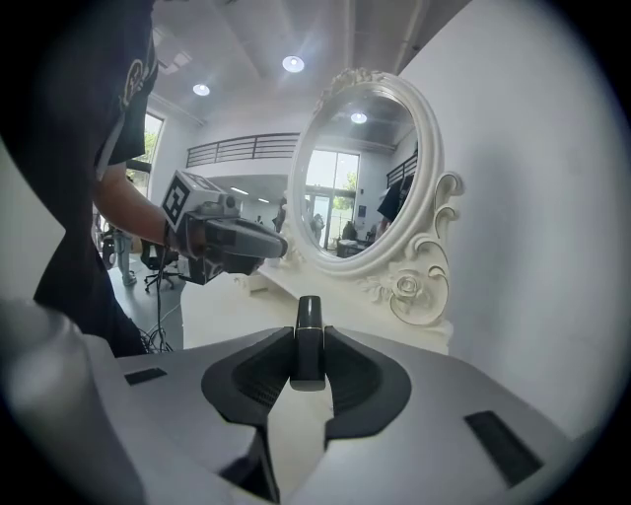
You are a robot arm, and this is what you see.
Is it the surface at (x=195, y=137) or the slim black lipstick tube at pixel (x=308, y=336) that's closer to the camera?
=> the slim black lipstick tube at pixel (x=308, y=336)
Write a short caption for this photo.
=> Gripper holding black tube at white vanity
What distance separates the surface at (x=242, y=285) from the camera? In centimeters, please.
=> ~53.2cm
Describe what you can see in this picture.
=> Your gripper holds a small black cylinder in front of a white vanity with an ornate oval mirror, while a person in dark clothes stands on the left with another gripper-like device in a bright room.
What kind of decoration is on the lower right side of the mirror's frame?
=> It has a carved rose and curling scrolls.
